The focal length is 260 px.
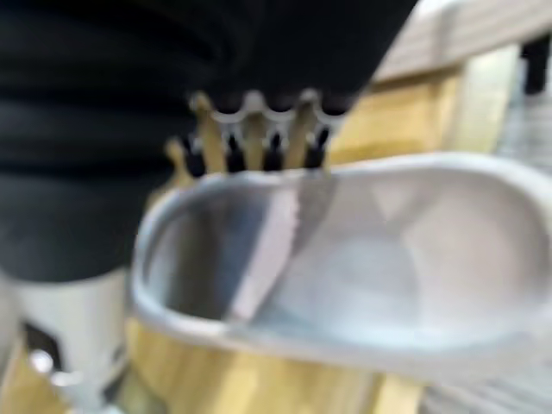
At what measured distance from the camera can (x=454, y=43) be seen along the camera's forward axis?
112 mm

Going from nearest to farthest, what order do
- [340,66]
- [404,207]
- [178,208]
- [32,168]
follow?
[32,168] < [340,66] < [404,207] < [178,208]

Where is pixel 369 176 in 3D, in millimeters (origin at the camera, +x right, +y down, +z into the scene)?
(36, -13, 99)

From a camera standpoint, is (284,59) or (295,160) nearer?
(284,59)

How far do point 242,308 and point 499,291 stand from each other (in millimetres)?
81

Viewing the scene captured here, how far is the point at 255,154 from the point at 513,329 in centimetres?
13.8

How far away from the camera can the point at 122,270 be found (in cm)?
7.5

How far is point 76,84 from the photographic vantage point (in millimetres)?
42

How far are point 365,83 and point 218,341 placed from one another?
0.096m

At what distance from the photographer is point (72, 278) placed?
68 millimetres

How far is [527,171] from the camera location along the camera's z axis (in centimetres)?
7.3

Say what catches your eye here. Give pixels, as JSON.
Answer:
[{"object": "pale grey slipper", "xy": [387, 251]}]

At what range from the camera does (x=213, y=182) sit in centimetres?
12.3

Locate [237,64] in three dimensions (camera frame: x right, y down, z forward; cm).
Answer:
(-0.9, -3.6, 6.4)

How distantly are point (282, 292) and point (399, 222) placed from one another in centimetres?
5.0

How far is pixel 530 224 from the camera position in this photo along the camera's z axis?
0.071 metres

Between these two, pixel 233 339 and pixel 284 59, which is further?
pixel 233 339

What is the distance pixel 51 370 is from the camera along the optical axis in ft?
0.216
